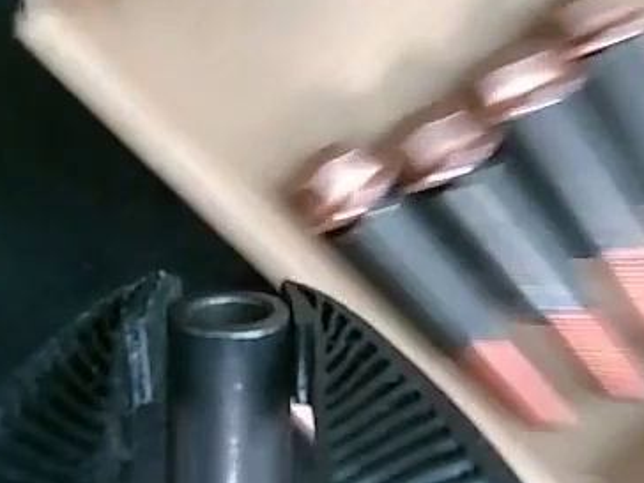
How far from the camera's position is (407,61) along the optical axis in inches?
6.58

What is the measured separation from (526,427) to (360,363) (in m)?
0.095

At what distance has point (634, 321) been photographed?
0.188 meters

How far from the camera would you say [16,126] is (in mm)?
160

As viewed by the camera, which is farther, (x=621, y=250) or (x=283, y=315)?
(x=621, y=250)

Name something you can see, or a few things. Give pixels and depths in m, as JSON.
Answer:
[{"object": "dark sleeve", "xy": [225, 432], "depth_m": 0.123}]

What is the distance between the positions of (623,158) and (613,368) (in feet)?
0.163

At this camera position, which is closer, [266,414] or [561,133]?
[266,414]

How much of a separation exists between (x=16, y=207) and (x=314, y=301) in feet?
0.236

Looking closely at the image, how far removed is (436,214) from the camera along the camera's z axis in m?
0.171

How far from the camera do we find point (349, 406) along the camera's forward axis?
0.103 meters

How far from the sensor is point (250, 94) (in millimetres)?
164

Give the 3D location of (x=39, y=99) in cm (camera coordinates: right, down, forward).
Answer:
(-5.8, -2.9, 15.9)

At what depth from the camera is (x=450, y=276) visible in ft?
0.575

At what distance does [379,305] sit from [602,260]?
5.0 cm

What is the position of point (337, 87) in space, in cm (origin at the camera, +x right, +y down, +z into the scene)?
(0.3, -3.2, 16.6)

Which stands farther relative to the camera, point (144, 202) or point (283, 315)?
point (144, 202)

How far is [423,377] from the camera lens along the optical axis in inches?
4.23
